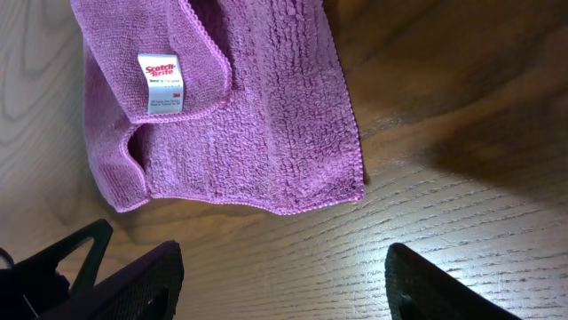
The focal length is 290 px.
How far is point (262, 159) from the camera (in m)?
0.160
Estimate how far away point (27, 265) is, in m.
0.223
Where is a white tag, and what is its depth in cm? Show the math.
Pixel: (161, 65)
Edges: (157, 54), (168, 112)
Span in pixels = sqrt((168 - 157)^2 + (112 - 54)^2) = 59 px
Physical span: about 3.2 cm
Distance from the camera = focal length * physical span / span in pixels = 290 * 3.2 / 59 = 15.7 cm
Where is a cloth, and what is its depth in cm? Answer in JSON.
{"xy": [257, 148], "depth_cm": 16.2}
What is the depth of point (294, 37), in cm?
12.7
